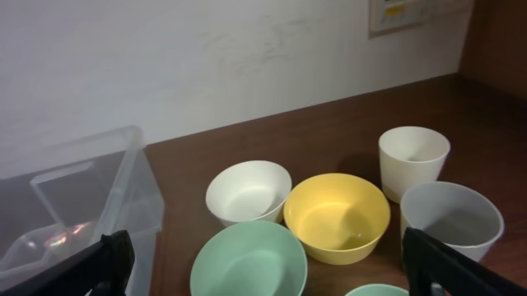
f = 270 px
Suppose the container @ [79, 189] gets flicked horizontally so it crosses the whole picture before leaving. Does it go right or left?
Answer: right
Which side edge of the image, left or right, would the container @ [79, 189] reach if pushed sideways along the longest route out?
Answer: right
